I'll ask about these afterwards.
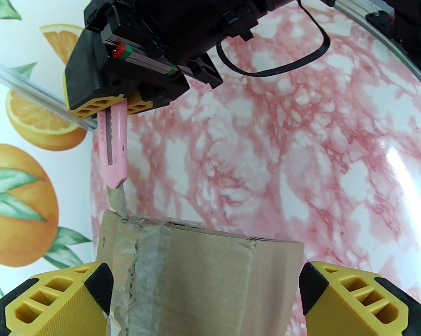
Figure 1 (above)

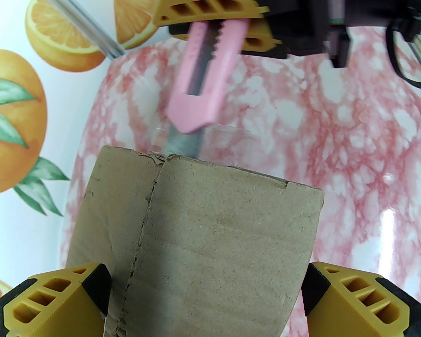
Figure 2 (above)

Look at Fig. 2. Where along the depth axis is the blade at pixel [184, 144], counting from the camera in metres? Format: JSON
{"result_m": 0.096}

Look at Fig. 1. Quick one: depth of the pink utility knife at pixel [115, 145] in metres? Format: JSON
{"result_m": 0.136}

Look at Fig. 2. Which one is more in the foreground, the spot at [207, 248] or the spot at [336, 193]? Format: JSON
{"result": "spot at [207, 248]"}

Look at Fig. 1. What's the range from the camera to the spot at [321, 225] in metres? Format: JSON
{"result_m": 0.222}

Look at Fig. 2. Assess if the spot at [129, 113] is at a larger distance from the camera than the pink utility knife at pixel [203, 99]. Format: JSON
{"result": true}

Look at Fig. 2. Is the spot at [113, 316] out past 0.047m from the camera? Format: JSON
{"result": true}

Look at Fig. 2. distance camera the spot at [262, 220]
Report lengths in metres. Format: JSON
{"result_m": 0.077}

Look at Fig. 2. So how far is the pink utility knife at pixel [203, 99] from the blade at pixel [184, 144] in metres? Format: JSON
{"result_m": 0.021}

